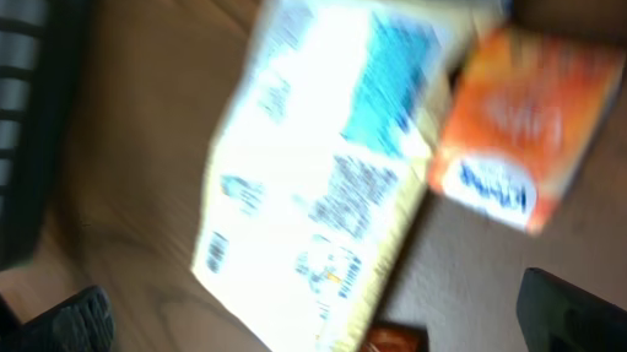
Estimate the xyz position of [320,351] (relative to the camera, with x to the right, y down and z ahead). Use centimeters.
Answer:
(0.4, 9.0, 20.5)

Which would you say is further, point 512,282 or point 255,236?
point 255,236

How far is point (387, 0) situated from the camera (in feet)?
0.596

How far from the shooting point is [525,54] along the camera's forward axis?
0.519ft

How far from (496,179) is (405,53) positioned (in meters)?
0.065

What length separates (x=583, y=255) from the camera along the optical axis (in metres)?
0.175

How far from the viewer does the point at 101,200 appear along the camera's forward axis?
345 millimetres

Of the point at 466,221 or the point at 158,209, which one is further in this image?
the point at 158,209

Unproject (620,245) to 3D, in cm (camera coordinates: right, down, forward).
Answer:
(12.8, 2.9, 16.8)

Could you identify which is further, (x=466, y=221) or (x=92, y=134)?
(x=92, y=134)

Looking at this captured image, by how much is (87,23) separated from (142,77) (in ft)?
0.261

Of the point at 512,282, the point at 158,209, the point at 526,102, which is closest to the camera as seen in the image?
the point at 526,102

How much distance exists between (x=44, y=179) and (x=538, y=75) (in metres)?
0.404

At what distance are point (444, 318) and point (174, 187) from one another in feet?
0.668

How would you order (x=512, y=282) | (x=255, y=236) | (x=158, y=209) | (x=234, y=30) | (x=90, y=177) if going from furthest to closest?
(x=90, y=177), (x=158, y=209), (x=234, y=30), (x=255, y=236), (x=512, y=282)

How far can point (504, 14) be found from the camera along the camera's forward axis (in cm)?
17.9

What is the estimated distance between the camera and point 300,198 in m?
0.208

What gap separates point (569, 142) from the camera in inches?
5.91

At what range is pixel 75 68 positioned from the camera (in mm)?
336

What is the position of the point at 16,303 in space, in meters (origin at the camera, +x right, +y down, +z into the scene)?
(-0.334, 0.143, 0.437)

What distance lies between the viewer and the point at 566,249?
0.178 metres

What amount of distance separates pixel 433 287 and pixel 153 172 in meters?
0.220

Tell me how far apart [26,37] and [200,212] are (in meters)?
0.188
